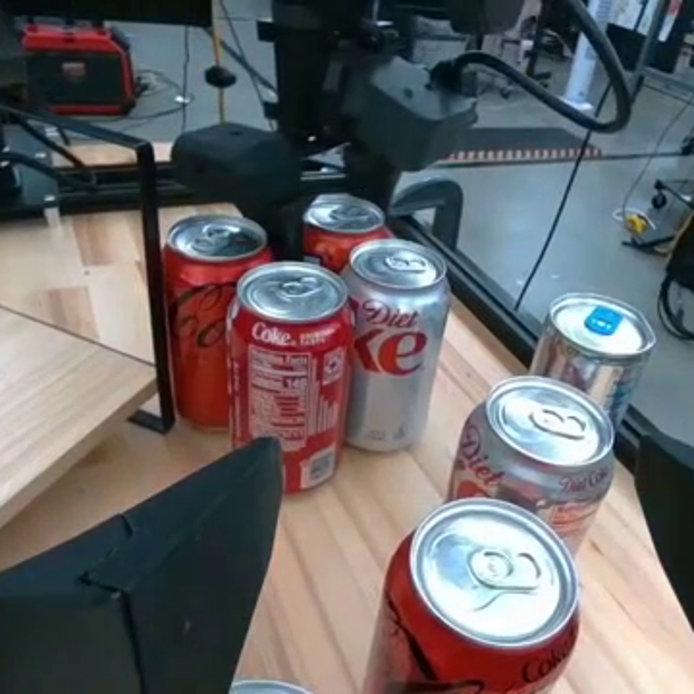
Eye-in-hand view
The axial distance from the jaws to the red Zero can near (479, 613) is 4.9 cm.
In the gripper's forward direction, the gap from the tips to the silver can near (398, 270) measures 24.0 cm.
The sideways correction needed to align the end effector with the red Zero can near (479, 613) is 1.0 cm to the right.
Per the wrist feed, pointing the jaws at the red Zero can near (479, 613) needs a move down.
